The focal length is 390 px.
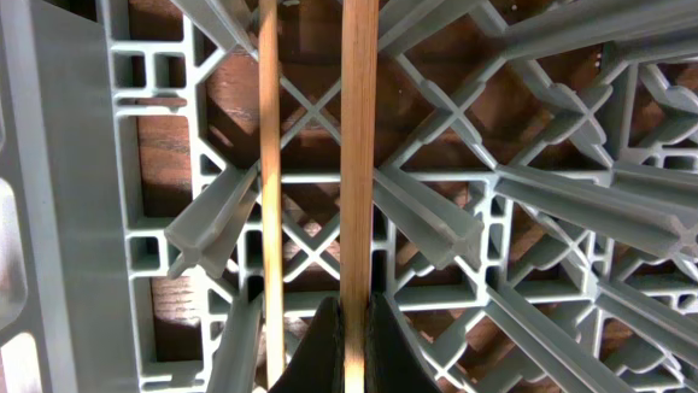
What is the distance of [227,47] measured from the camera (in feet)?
0.421

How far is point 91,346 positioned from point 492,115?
0.171m

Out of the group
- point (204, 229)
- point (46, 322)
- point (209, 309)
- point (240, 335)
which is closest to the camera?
point (204, 229)

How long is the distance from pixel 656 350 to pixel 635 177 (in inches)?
3.30

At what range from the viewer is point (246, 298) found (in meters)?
0.154

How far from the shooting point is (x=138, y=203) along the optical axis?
151mm

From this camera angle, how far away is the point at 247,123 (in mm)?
156

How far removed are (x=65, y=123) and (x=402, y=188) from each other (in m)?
0.096

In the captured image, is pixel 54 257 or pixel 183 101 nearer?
pixel 54 257

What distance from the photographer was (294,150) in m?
0.159

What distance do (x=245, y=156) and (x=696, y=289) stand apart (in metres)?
0.211

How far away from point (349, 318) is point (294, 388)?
3.7 cm

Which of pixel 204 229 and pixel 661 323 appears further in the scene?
pixel 661 323

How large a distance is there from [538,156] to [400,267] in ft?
0.257

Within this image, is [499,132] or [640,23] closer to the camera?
[640,23]

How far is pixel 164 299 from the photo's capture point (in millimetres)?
165

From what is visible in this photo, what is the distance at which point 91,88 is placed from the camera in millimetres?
122

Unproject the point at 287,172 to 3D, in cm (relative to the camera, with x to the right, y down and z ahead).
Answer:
(-2.4, -0.9, 15.3)

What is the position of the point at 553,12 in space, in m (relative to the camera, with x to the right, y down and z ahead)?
(0.065, -0.058, 0.122)

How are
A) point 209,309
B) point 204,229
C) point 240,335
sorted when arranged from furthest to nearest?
point 209,309, point 240,335, point 204,229

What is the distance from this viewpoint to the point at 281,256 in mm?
147

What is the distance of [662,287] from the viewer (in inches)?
7.07

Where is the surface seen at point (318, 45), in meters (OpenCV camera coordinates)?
(-0.012, -0.060, 0.153)
